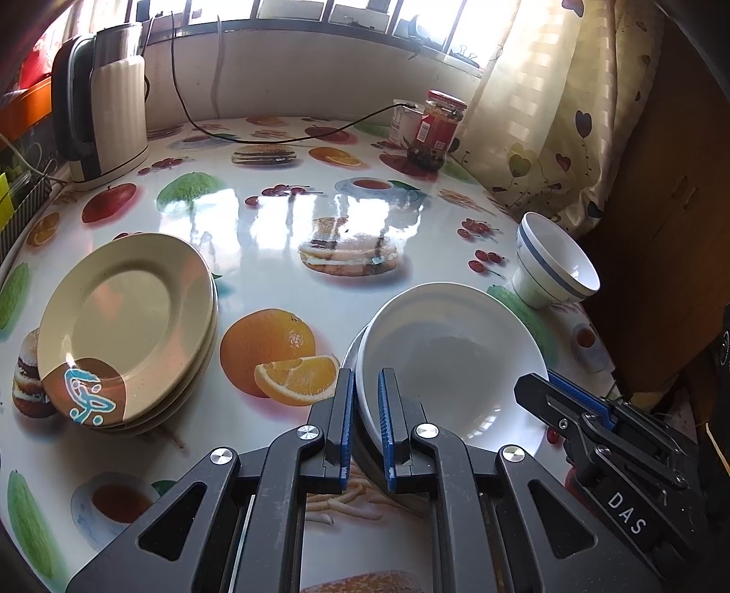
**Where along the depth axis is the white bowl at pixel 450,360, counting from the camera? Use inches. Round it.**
6in

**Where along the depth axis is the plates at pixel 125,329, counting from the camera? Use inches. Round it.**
5in

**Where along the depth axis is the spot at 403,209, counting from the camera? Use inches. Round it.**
13in

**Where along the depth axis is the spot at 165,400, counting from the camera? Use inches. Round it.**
4in

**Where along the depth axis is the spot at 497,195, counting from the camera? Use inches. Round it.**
22in

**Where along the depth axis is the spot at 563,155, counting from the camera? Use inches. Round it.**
19in

